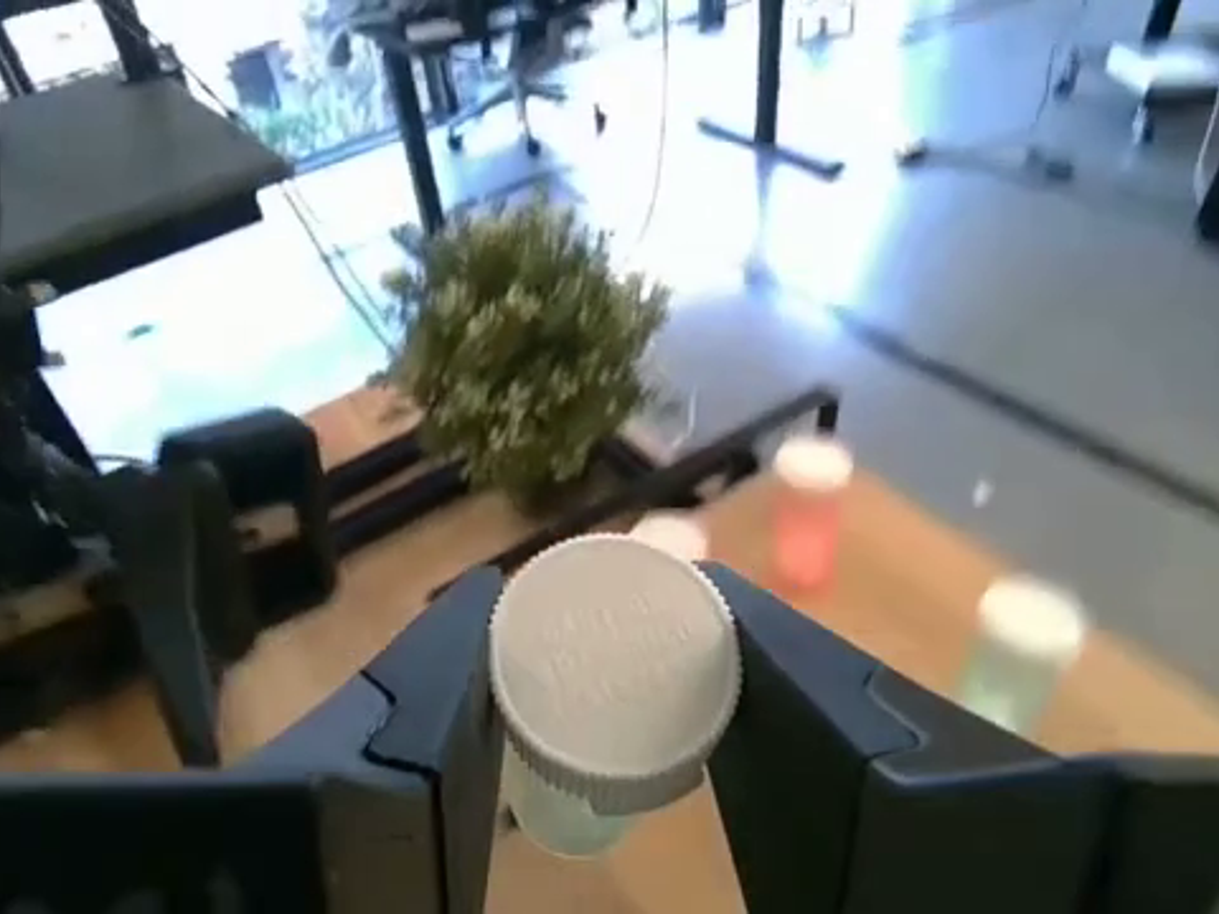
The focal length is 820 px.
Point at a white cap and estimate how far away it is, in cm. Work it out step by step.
Position in the image: (613, 620)
Edge pixels: (551, 786), (667, 554)
Apparent span = √((667 − 551)² + (786 − 554)²) = 259 px
True span ≈ 2.7 cm
Distance = focal length × true span / apparent span = 820 × 2.7 / 259 = 8.5 cm
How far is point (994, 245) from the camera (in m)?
2.34
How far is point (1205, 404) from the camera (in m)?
1.76
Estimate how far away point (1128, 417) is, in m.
1.76
